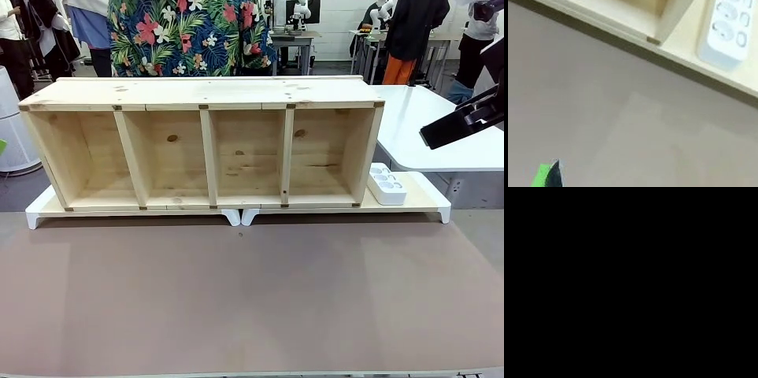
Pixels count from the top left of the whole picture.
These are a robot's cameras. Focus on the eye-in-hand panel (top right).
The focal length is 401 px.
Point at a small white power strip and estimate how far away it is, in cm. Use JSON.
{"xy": [728, 18], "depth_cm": 62.6}
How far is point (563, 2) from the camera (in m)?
0.570
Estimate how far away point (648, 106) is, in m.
0.610
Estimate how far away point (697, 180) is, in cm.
58.0
